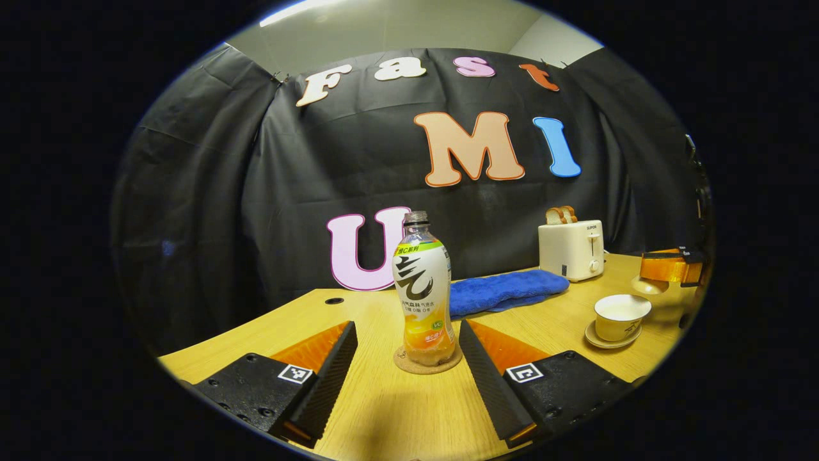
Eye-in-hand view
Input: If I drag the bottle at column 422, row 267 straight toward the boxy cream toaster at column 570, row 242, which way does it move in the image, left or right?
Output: right
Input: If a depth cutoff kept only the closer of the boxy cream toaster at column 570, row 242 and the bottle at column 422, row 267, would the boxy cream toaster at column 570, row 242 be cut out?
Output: yes
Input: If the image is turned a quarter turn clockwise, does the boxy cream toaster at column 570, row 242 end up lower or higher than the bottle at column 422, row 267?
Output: lower
